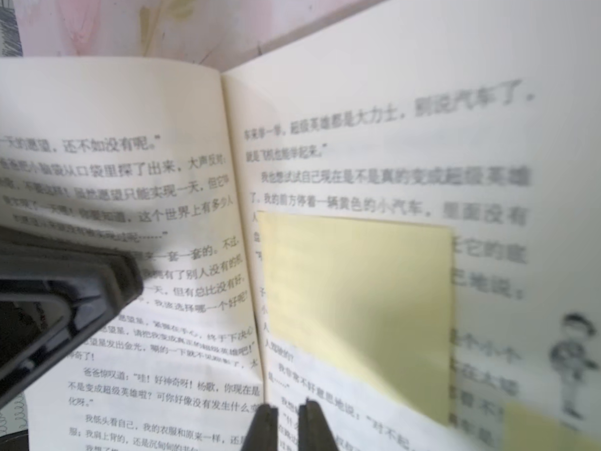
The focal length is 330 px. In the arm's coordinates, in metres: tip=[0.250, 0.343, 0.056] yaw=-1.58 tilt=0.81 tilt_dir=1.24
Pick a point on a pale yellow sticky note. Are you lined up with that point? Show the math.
Pale yellow sticky note: at (358, 309)
Spot straight below the gripper: (347, 371)
Gap right in the picture ≈ 0.005 m
Gap up in the picture ≈ 0.024 m
Picture right, in the arm's axes = (cos(yaw), sin(yaw)) = (cos(-1.58), sin(-1.58)) = (-0.009, -1.000)
Picture up, in the arm's axes = (-sin(yaw), cos(yaw)) = (1.000, -0.009)
Move = gap right × picture right + gap up × picture up = 0.005 × (-0.009, -1.000) + 0.024 × (1.000, -0.009) = (0.024, -0.005) m
Goal = tip + move = (0.250, 0.343) + (0.024, -0.005) = (0.274, 0.338) m
Distance to move = √(0.024² + (-0.005)²) = 0.025 m
Lined up (within 0.02 m)? 0.025 ≥ 0.02, so no
